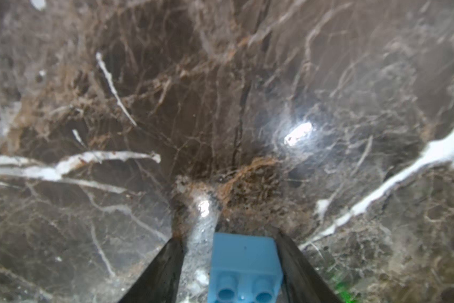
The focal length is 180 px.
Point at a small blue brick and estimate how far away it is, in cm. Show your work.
Pixel: (247, 274)
Opposite edges: (211, 268), (282, 275)
Apparent span = √((282 - 211)² + (275 - 268)²) = 71 px
Real span ≈ 3.3 cm
Depth = focal length · real span / apparent span = 180 · 3.3 / 71 = 8.4 cm
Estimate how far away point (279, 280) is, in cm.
8.3
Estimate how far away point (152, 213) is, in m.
0.090
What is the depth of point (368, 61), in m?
0.068
